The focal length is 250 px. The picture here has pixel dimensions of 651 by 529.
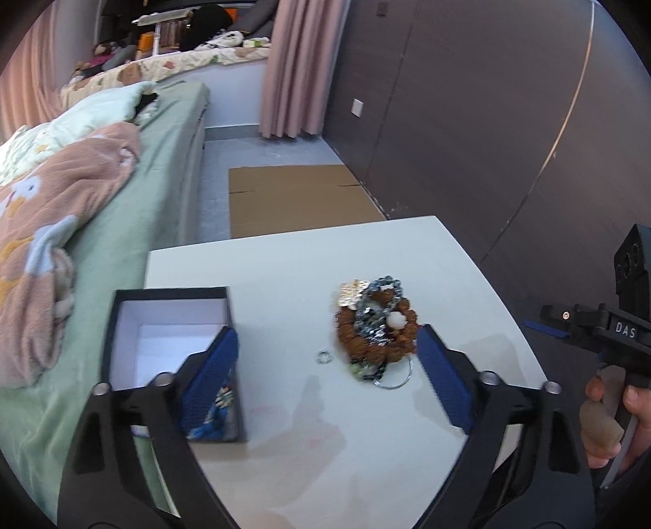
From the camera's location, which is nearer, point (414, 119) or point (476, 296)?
point (476, 296)

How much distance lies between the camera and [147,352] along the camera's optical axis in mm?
178

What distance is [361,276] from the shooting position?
0.956 feet

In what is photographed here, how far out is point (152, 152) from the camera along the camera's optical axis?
1.392 feet

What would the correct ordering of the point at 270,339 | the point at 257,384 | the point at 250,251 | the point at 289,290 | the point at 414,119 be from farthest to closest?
the point at 414,119, the point at 250,251, the point at 289,290, the point at 270,339, the point at 257,384

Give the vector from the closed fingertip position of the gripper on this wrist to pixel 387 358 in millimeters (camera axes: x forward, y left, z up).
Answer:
(75, -55, -52)

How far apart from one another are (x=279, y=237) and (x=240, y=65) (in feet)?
4.964

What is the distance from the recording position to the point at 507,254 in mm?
582

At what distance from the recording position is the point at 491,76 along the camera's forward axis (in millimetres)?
466

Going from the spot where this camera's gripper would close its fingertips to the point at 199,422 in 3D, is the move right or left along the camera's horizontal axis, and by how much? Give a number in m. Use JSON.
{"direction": "left", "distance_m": 0.044}

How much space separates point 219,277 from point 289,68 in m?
1.441

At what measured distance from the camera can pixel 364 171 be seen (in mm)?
1247

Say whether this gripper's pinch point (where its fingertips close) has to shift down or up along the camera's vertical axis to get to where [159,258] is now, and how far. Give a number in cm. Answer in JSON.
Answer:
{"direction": "up", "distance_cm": 3.8}

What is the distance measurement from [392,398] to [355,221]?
93.6 centimetres

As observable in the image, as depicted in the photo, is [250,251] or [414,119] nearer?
[250,251]

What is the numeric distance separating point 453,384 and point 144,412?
0.324ft

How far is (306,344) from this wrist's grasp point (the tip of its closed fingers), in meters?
0.105

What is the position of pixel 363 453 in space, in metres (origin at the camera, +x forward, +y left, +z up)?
(0.162, -0.032, -0.161)

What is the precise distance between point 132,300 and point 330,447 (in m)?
0.204

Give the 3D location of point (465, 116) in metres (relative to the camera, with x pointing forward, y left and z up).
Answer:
(0.615, -0.450, 0.465)

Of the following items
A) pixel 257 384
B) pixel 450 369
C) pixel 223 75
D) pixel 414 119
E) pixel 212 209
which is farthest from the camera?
pixel 223 75

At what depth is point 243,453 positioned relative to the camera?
0.479ft

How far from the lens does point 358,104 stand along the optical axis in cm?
117.1

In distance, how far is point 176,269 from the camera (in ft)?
0.814

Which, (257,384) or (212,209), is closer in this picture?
(257,384)

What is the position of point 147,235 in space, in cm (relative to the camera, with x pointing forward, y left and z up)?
(28.9, 25.3, 3.6)

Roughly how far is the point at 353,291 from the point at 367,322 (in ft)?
0.121
